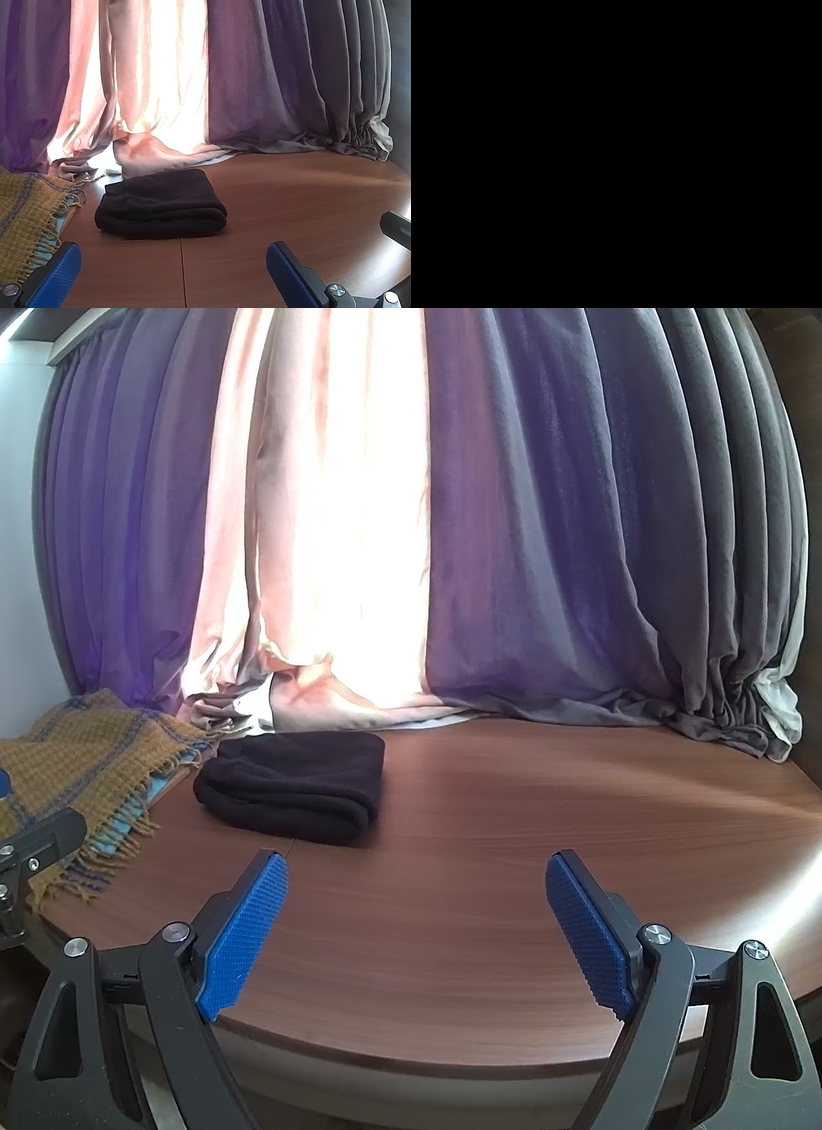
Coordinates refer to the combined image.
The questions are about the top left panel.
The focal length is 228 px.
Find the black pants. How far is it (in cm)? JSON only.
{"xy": [161, 210], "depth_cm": 45.9}
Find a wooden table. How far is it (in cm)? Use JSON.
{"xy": [249, 278], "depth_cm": 36.0}
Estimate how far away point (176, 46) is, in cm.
54.7
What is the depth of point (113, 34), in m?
0.452
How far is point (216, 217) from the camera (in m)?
0.446
